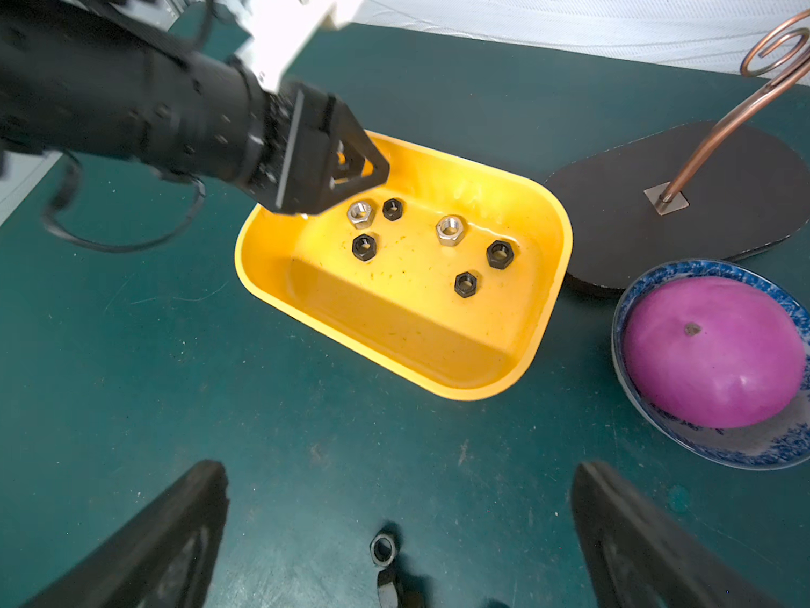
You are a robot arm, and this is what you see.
The blue-patterned dish at (786, 444): how far in front of the fingers, along the direction the hand points? Report lengths in centimeters. A rough figure will do. Use a full sentence.
Looking down the gripper's axis, the fingertips are behind the blue-patterned dish at (786, 444) by 8 centimetres.
Say whether the pink ball at (713, 349) is less than 50 centimetres from the pincer tips. (yes/no)
Yes
Tell me the gap between the fingertips and the storage box at (401, 321). Report lengths in centimeters. A rough figure will do. Reply in plain English.
Distance from the fingertips to the storage box at (401, 321): 22 centimetres.
How far must the arm move sideways so the gripper is aligned with the blue-patterned dish at (786, 444)? Report lengths in centimeters. A rough figure will do. Use a full sentence.
Measured left/right from the fingertips, the blue-patterned dish at (786, 444) sits 22 centimetres right.
